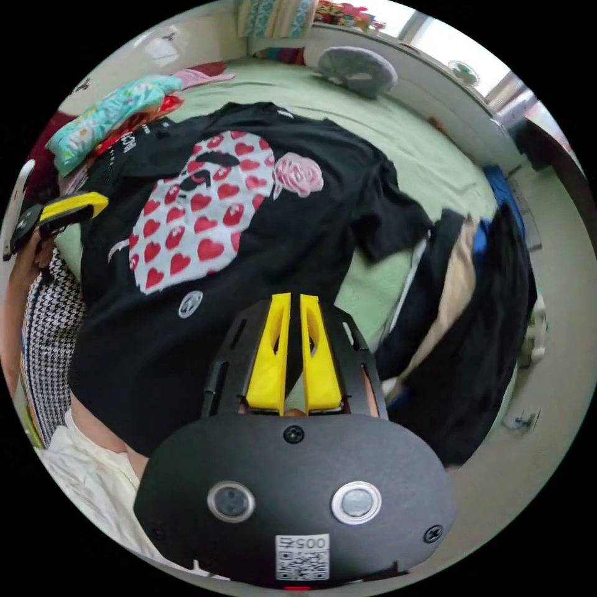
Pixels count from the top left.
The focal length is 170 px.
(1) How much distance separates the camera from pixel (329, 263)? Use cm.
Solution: 24.7 cm
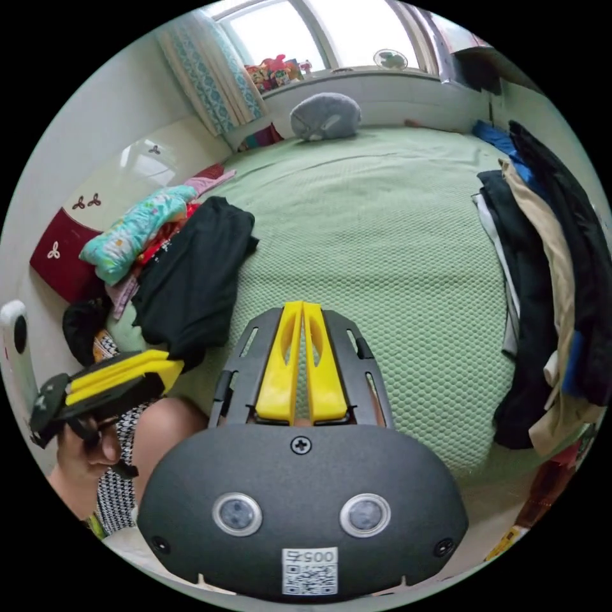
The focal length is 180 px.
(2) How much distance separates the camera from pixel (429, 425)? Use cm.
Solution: 12.9 cm
